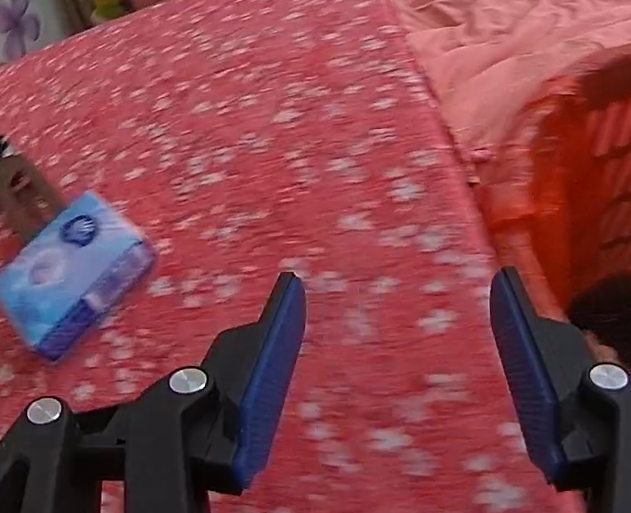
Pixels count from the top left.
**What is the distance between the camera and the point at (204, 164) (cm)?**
Approx. 26.6 cm

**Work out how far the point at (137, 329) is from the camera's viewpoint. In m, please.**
Approx. 0.211 m

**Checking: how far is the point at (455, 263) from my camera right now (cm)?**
Approx. 19.0 cm

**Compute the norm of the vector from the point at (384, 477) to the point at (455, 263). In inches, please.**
Approx. 3.4 in

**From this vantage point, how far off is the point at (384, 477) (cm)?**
Approx. 15.0 cm

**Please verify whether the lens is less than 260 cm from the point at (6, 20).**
Yes

